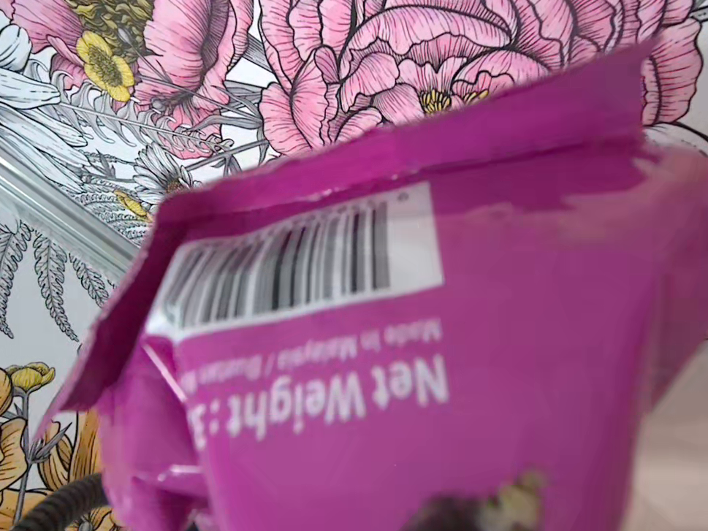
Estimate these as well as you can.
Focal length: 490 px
Q: What's the camera depth reading for the surface at (396, 9)? I need it in inches.
A: about 13.5 inches
Q: What's the camera depth reading for the surface at (42, 245)? I need it in inches.
A: about 25.5 inches
Q: What's the camera depth reading for the surface at (0, 277)? I need it in inches.
A: about 24.0 inches
